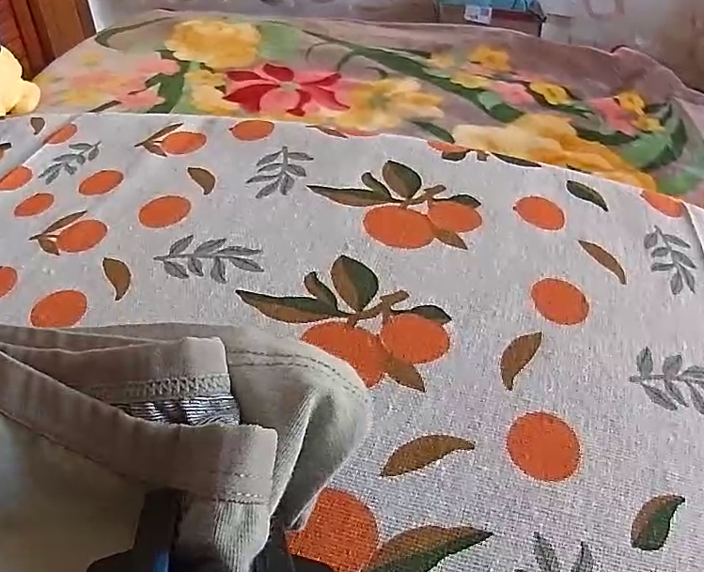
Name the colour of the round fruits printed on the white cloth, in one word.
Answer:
Orange
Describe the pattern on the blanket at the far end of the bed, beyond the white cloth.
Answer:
Large multicoloured flowers with green leaves
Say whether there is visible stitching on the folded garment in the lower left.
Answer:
Yes, stitching is visible along the garment's seams.
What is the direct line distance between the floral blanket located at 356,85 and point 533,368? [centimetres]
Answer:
83.5
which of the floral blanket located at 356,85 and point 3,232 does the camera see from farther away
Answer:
floral blanket located at 356,85
